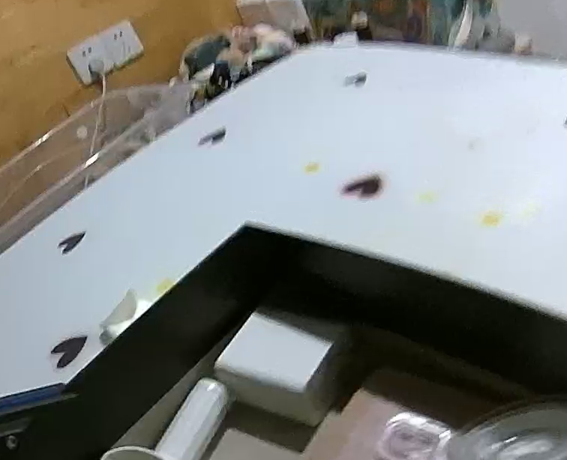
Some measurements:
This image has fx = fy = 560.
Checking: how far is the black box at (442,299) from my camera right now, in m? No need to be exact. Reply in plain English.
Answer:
The depth of the black box at (442,299) is 0.21 metres.
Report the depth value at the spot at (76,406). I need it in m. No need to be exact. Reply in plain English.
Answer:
The scene depth at the spot at (76,406) is 0.22 metres.
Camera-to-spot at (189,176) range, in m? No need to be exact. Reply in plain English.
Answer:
In this image, the depth of the spot at (189,176) is roughly 0.51 metres.
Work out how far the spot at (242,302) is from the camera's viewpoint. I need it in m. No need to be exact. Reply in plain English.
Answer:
From where the picture was taken, the spot at (242,302) is about 0.28 metres away.
